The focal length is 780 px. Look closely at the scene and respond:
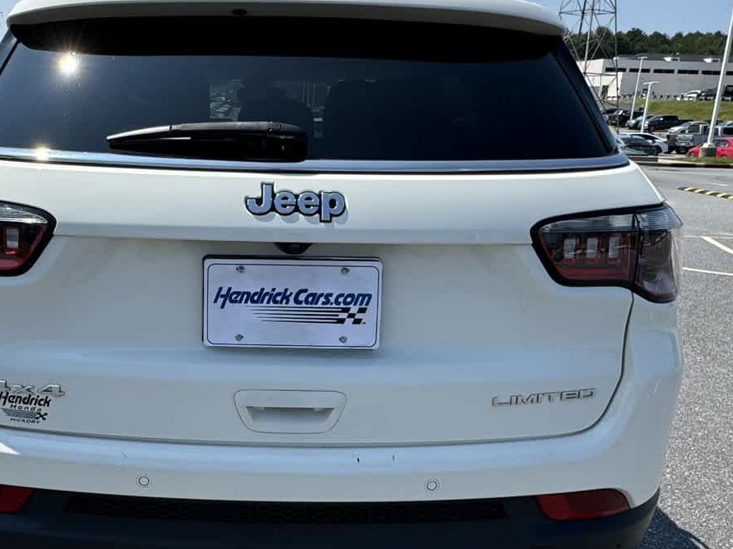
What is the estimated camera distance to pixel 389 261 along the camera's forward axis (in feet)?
5.58

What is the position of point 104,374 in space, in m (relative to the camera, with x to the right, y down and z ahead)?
(-0.57, 0.22, 1.62)

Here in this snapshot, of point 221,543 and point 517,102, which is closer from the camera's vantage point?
point 221,543

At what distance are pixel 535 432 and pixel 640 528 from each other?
0.42m

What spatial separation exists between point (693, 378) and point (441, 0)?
3.63 metres

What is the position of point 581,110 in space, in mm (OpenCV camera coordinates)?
(530, -411, 2079)

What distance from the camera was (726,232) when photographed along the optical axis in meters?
11.6

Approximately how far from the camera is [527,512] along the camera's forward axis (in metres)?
1.82

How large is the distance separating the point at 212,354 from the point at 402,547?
0.61 metres

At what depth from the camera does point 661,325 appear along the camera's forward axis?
1929mm

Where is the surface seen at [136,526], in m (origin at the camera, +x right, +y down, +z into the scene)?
(-0.51, 0.56, 1.65)

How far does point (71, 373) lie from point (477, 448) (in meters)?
0.91

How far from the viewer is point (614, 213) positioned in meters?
1.83

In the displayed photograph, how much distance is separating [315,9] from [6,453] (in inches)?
50.3

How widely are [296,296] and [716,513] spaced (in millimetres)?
2387

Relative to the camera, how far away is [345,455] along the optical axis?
5.58 ft

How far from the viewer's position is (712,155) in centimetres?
3907

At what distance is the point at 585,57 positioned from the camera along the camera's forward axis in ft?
201

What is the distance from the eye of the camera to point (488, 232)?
172cm

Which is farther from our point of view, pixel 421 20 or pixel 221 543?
pixel 421 20
